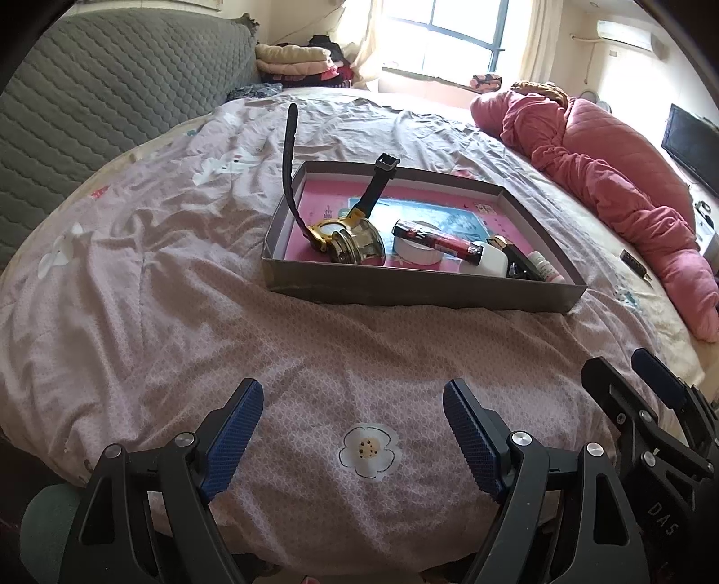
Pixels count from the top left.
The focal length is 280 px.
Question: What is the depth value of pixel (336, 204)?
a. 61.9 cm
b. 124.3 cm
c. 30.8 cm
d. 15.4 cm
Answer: c.

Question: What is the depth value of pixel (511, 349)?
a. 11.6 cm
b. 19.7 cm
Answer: b.

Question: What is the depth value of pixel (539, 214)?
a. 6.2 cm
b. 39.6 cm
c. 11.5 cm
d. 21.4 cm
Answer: b.

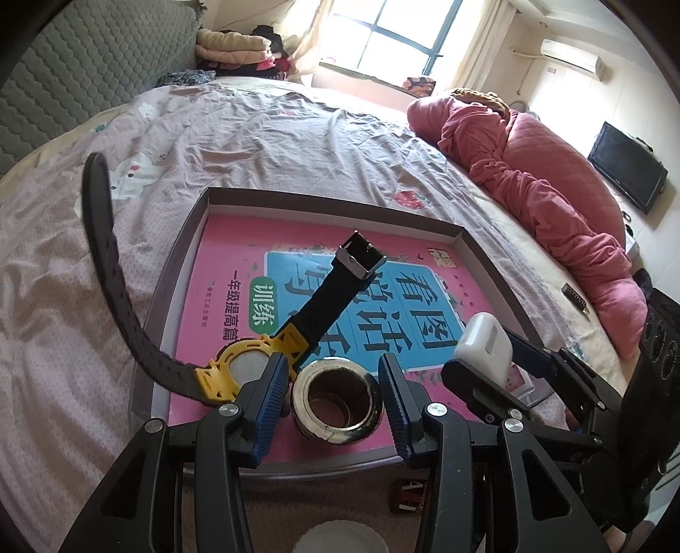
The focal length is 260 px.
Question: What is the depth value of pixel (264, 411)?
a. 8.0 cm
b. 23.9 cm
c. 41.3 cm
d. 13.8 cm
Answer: a.

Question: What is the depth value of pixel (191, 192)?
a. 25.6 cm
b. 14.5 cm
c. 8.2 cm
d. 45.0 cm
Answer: a.

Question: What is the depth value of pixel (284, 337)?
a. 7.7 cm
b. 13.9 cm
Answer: b.

